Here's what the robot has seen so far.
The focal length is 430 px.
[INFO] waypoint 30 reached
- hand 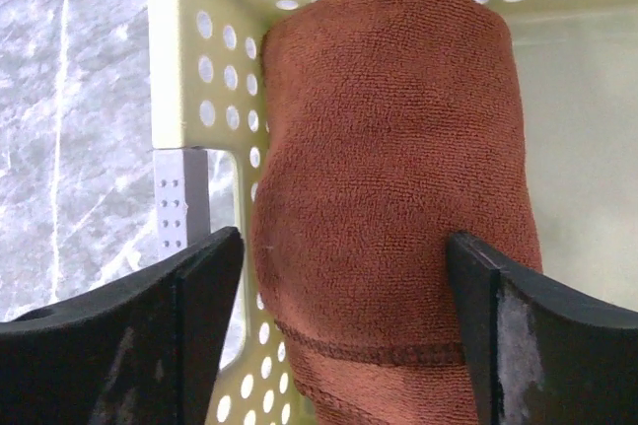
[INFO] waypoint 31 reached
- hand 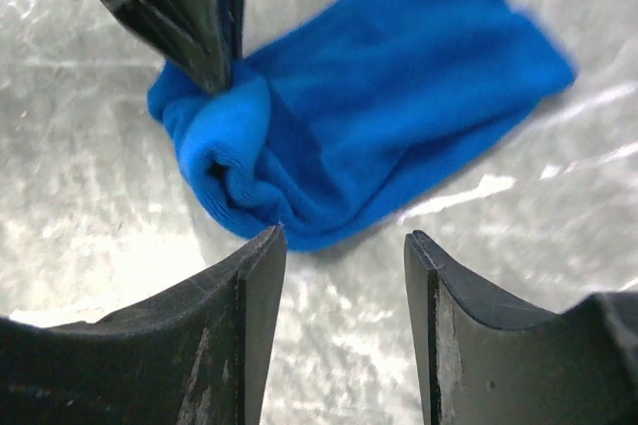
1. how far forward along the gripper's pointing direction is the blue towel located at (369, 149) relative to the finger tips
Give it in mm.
Around 97 millimetres.
